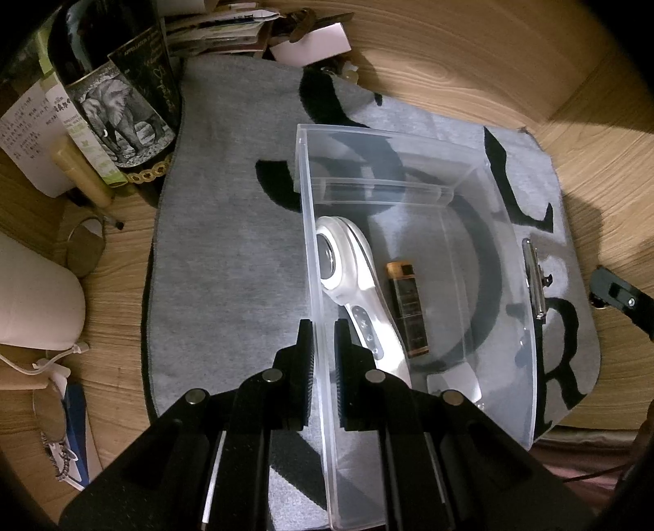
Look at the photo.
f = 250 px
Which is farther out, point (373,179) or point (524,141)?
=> point (524,141)
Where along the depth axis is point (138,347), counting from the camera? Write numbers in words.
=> sixteen centimetres
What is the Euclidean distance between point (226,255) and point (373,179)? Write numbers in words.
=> fourteen centimetres
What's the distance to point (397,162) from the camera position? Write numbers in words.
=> eighteen centimetres
